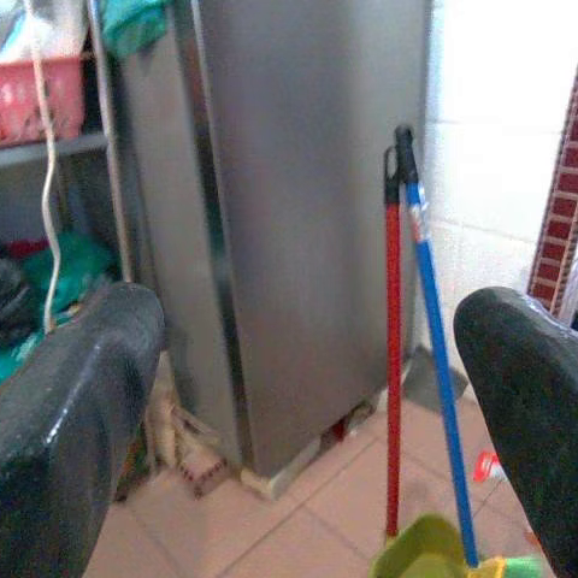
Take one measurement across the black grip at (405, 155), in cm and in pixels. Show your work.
True size ≈ 7.5 cm
Opposite edges: (401, 125), (409, 183)
Apparent size = √((409 - 401)² + (183 - 125)²) = 59 px
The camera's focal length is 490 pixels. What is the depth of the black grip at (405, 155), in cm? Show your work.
Depth = focal length × true size / apparent size = 490 × 7.5 / 59 = 62.3 cm
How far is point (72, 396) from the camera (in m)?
0.063
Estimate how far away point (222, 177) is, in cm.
78.5
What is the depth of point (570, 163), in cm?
99.7
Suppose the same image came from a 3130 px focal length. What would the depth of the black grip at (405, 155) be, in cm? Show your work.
Depth = focal length × true size / apparent size = 3130 × 7.5 / 59 = 397.9 cm
